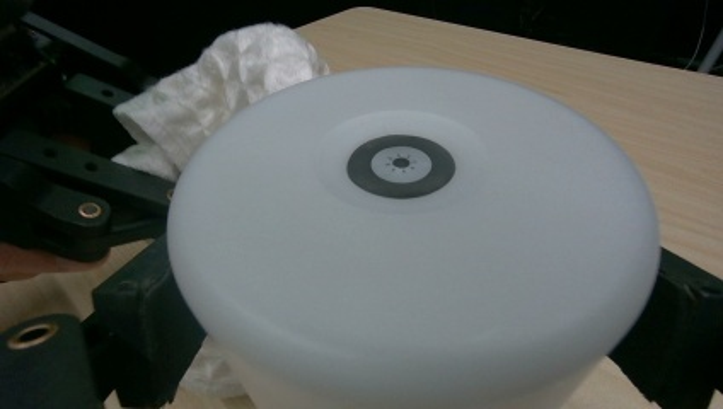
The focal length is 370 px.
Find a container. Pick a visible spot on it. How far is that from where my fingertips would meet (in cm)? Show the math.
Where the fingertips would meet: pixel (390, 225), depth ~ 11.2 cm
Container: pixel (410, 256), depth ~ 5.0 cm
Forward = object depth - fingertip depth = 5.0 - 11.2 = -6.2 cm
Right of the fingertips ~ -0.2 cm
Down from the fingertips ~ 0.1 cm
Total distance = sqrt(forward**2 + right**2 + down**2) = sqrt((-6.2)**2 + (-0.2)**2 + 0.1**2) = 6.2 cm
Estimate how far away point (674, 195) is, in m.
0.227
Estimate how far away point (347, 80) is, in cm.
8.8
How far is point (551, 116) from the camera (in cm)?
7.2
